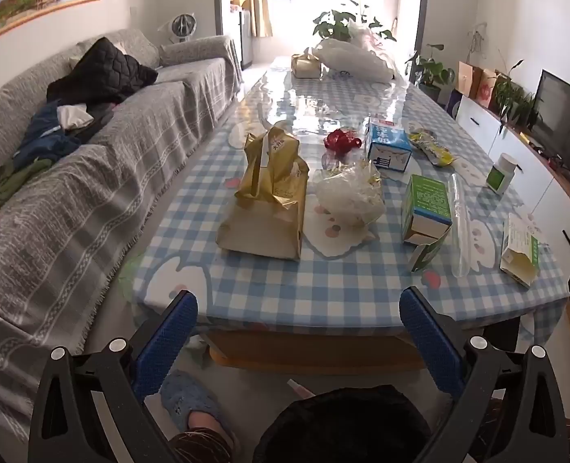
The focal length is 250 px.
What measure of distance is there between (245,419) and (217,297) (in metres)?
0.49

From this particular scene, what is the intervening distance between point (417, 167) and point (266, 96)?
1.462 ft

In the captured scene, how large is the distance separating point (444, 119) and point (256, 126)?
0.52m

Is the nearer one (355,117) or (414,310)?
(414,310)

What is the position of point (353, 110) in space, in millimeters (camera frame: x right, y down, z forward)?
(160, -288, 530)

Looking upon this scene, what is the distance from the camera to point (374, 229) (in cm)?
27.8

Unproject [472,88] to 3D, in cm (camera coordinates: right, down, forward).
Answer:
(134.4, -103.1, 120.2)

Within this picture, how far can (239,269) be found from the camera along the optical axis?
247 millimetres

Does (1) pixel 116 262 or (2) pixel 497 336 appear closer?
(2) pixel 497 336

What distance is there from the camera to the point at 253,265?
0.25 meters

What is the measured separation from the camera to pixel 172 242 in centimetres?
27.0

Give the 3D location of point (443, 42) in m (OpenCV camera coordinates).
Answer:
(1.403, -1.698, 1.414)

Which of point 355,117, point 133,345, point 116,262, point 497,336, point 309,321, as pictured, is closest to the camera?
point 133,345

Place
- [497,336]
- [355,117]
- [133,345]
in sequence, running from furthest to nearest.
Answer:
[355,117]
[497,336]
[133,345]

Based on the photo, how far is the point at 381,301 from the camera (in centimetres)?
21.6

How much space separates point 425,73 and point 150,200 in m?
2.24

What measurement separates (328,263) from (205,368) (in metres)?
0.55

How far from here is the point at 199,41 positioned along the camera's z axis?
4.804ft

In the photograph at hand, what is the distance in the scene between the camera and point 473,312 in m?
0.20

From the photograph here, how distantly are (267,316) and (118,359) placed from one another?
6.44 inches

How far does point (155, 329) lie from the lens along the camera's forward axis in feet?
0.24

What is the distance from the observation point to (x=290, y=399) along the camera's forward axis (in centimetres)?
53.4

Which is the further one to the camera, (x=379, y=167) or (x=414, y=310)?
(x=379, y=167)
